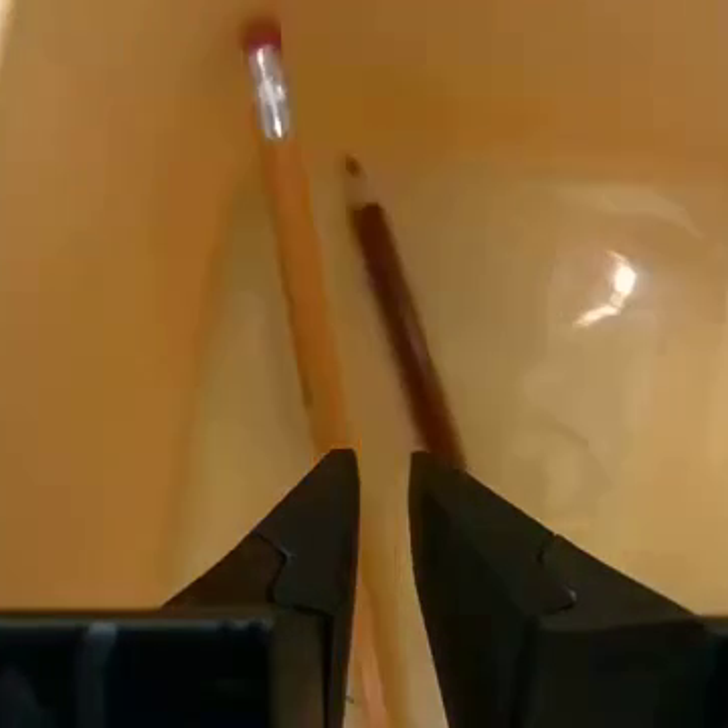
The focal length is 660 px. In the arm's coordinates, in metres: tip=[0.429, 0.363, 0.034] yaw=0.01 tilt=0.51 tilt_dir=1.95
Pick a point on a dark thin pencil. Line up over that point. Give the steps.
Dark thin pencil: at (395, 302)
Going straight down, the gripper lands at: (412, 476)
Gap right in the picture: about -0.004 m
Gap up in the picture: about 0.038 m
Picture right, in the arm's axes = (cos(yaw), sin(yaw)) = (cos(0.01), sin(0.01)) = (1.000, 0.010)
Picture up, in the arm's axes = (-sin(yaw), cos(yaw)) = (-0.010, 1.000)
Move = gap right * picture right + gap up * picture up = -0.004 * (1.000, 0.010) + 0.038 * (-0.010, 1.000) = (-0.004, 0.038) m
New position = tip + move = (0.429, 0.363) + (-0.004, 0.038) = (0.425, 0.401) m
Distance to move = sqrt((-0.004)^2 + 0.038^2) = 0.038 m
Lined up already (within 0.02 m)? 0.038 >= 0.02, so no
